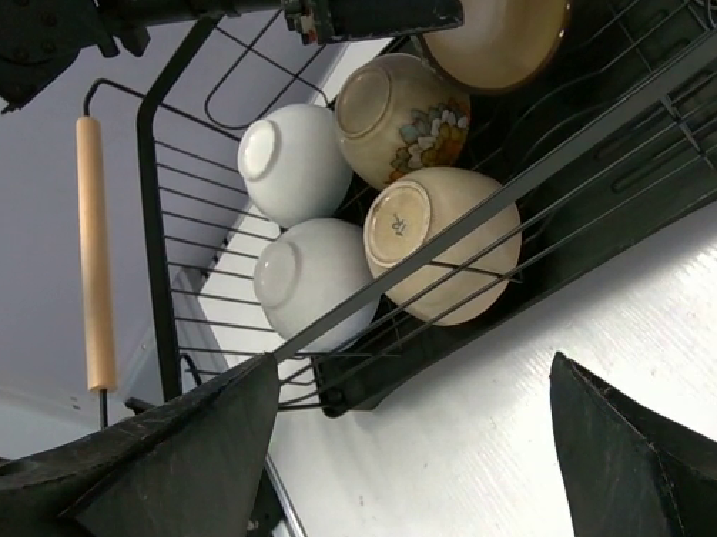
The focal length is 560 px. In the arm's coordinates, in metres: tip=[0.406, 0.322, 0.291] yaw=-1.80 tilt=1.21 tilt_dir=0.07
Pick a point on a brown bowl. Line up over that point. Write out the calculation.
Brown bowl: at (516, 2)
Going straight down, the gripper lands at: (692, 406)
Gap right in the image ≈ -0.051 m
Gap up in the image ≈ 0.253 m
Image right, in the arm's axes = (cos(yaw), sin(yaw)) = (cos(-1.80), sin(-1.80)) = (-0.227, -0.974)
Image up, in the arm's axes = (-sin(yaw), cos(yaw)) = (0.974, -0.227)
Move = gap right × image right + gap up × image up = -0.051 × (-0.227, -0.974) + 0.253 × (0.974, -0.227) = (0.258, -0.008) m
New position = tip + move = (0.406, 0.322) + (0.258, -0.008) = (0.664, 0.314) m
Distance to move = √(0.258² + (-0.008)²) = 0.258 m
Lined up before moving (within 0.02 m)? 0.258 ≥ 0.02, so no
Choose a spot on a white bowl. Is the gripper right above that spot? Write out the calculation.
White bowl: at (292, 165)
Going straight down, the gripper lands at: (692, 406)
Gap right in the image ≈ -0.271 m
Gap up in the image ≈ 0.206 m
Image right, in the arm's axes = (cos(yaw), sin(yaw)) = (cos(-1.80), sin(-1.80)) = (-0.227, -0.974)
Image up, in the arm's axes = (-sin(yaw), cos(yaw)) = (0.974, -0.227)
Move = gap right × image right + gap up × image up = -0.271 × (-0.227, -0.974) + 0.206 × (0.974, -0.227) = (0.262, 0.217) m
New position = tip + move = (0.406, 0.322) + (0.262, 0.217) = (0.668, 0.539) m
Distance to move = √(0.262² + 0.217²) = 0.340 m
Lined up (within 0.02 m)? 0.340 ≥ 0.02, so no
